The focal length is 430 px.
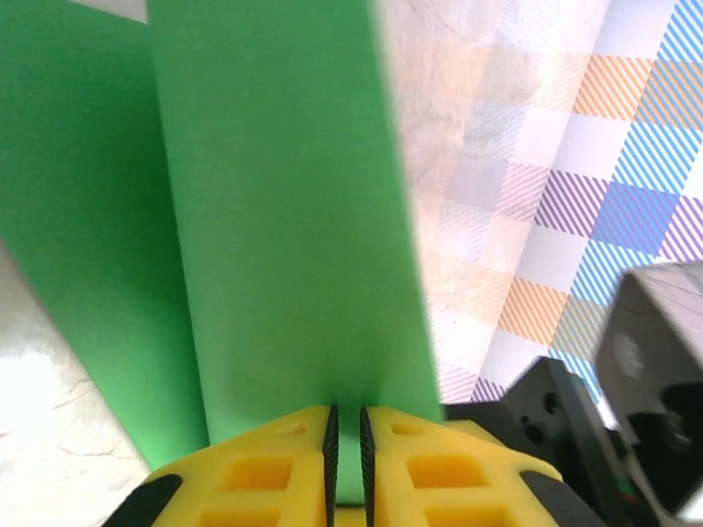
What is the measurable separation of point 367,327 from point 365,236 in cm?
1.9

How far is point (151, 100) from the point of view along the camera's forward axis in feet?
0.300

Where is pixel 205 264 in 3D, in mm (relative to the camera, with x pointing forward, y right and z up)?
(83, -27, 0)

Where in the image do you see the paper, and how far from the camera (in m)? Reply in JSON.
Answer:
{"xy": [275, 220], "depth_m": 0.077}

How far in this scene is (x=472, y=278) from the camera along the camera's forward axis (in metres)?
0.409

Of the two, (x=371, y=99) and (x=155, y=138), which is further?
(x=155, y=138)

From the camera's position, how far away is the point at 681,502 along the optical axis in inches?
3.51

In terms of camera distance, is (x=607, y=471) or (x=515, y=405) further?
(x=515, y=405)

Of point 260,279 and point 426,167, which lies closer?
point 260,279

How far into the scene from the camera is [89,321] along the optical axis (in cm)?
9.9

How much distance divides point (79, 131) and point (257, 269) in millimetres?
44

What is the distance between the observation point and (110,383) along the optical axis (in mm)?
109

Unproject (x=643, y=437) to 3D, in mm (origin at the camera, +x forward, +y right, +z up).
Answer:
(98, 69, -40)

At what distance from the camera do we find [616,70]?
0.607 m

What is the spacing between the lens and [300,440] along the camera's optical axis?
0.239 feet

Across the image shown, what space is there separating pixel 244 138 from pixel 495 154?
0.309 metres

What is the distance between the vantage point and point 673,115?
0.576 meters

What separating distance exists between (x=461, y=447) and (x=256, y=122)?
63 mm
